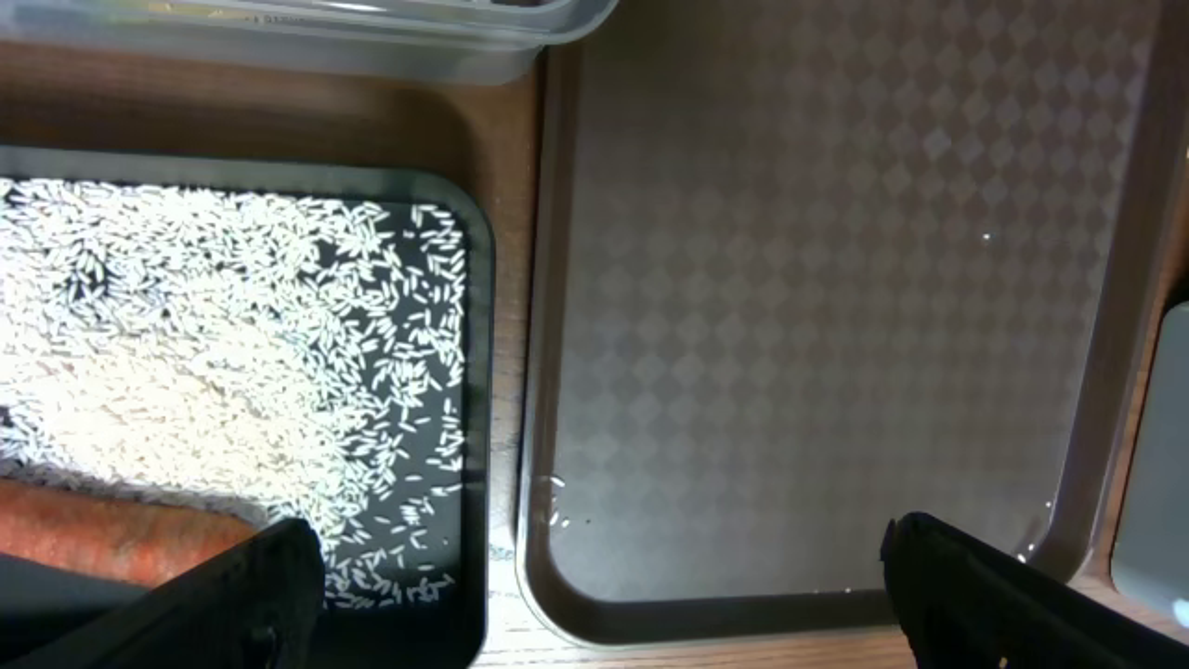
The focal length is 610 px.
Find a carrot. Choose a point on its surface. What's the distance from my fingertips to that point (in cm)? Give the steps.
Where the fingertips would meet: at (593, 549), depth ≈ 9.5 cm
Carrot: at (114, 539), depth ≈ 20.6 cm
Ahead = object depth - fingertip depth = 20.6 - 9.5 = 11.1 cm
Right of the fingertips ≈ -16.6 cm
Down from the fingertips ≈ 3.7 cm
Total distance = √(ahead² + right² + down²) = √(11.1² + (-16.6)² + 3.7²) = 20.3 cm
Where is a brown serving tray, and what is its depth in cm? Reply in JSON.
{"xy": [861, 177], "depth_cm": 26.3}
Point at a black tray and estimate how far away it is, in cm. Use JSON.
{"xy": [422, 634], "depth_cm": 24.8}
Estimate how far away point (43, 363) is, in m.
0.208
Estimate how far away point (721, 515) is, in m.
0.277
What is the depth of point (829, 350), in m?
0.274
